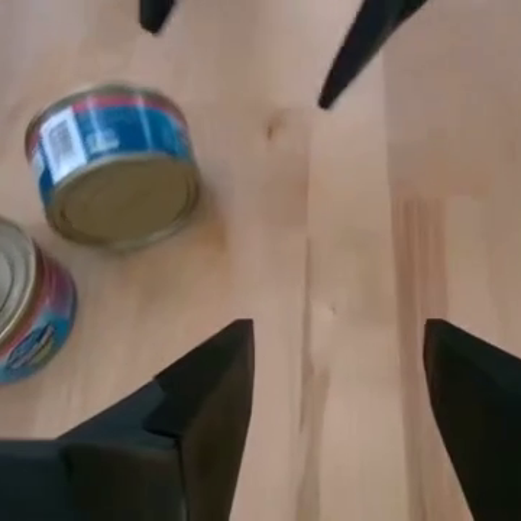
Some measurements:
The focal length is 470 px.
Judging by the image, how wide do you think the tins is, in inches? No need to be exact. 3 inches
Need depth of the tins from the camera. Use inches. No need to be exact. 8 inches
